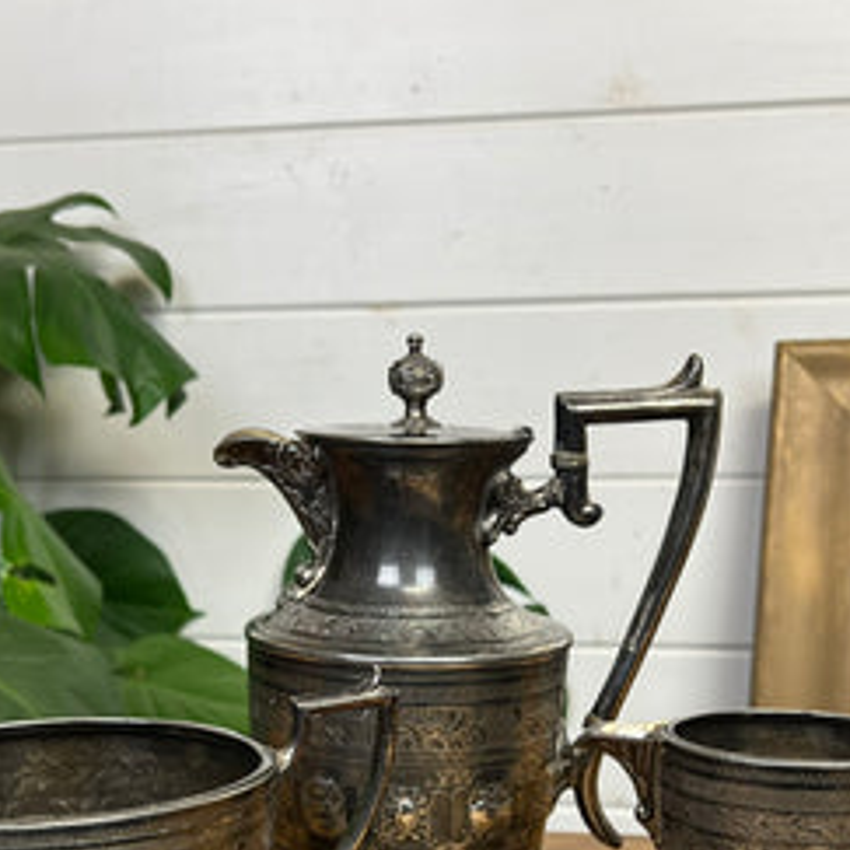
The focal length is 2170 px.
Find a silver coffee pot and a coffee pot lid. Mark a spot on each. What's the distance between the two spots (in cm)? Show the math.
Silver coffee pot: at (438, 645), depth ≈ 77.6 cm
Coffee pot lid: at (414, 411), depth ≈ 80.6 cm
Difference in the image plane ≈ 8.8 cm
Depth difference = 80.6 - 77.6 = 3.0 cm
Straight-line distance = √(difference in the image plane² + depth difference²) = √(8.8² + 3.0²) = 9.3 cm
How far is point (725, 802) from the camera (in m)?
0.718
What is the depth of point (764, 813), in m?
0.712
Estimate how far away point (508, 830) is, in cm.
80.1
